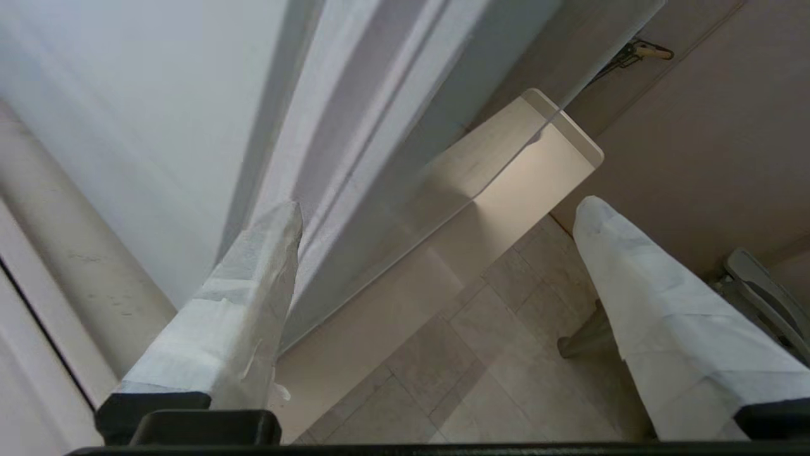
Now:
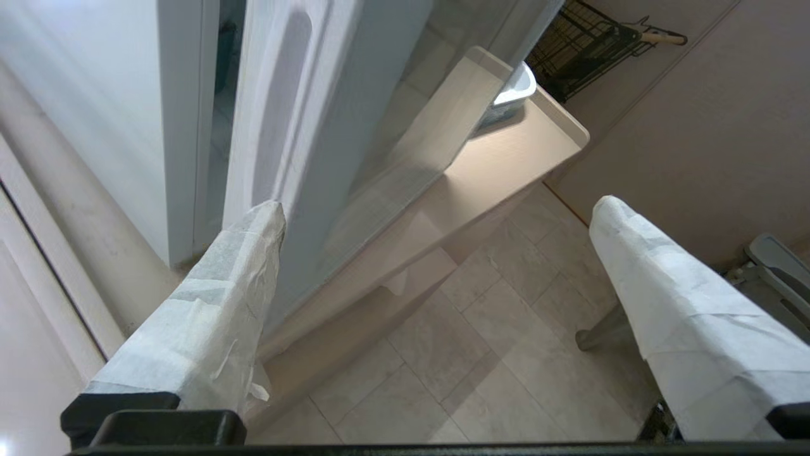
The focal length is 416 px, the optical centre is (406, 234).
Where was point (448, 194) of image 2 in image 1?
[476, 222]
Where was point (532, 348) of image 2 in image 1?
[517, 356]
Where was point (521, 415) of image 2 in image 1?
[507, 425]
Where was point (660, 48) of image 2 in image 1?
[647, 61]
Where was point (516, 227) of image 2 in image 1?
hidden
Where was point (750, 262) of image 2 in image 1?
[728, 276]
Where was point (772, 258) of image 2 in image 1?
[747, 272]
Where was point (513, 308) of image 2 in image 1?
[498, 315]
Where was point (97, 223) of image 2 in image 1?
[101, 272]
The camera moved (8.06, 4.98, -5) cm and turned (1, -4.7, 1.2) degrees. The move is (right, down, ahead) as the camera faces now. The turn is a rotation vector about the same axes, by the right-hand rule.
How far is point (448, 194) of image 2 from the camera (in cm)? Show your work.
Same point in image 1: (476, 222)
Lens distortion: small
Without the rotation = (476, 222) rotated by (-1, 4.7, -1.2) degrees = (511, 227)
Parallax in x = 511 - 448 = 63 px
Pixels from centre = 511 - 406 = 105 px
Depth = (focal length * move right - pixels from centre * move ahead) / parallax = (416 * 8.06 - 105 * (-5)) / 63 = (3352.96 - (-525)) / 63 = 3877.96 / 63 = 61.6 cm
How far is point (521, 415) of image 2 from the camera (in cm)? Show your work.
Same point in image 1: (507, 425)
Lens distortion: small
Without the rotation = (507, 425) rotated by (-1, 4.7, -1.2) degrees = (549, 436)
Parallax in x = 549 - 521 = 28 px
Pixels from centre = 549 - 406 = 143 px
Depth = (focal length * move right - pixels from centre * move ahead) / parallax = (416 * 8.06 - 143 * (-5)) / 28 = (3352.96 - (-715)) / 28 = 4067.96 / 28 = 145.3 cm
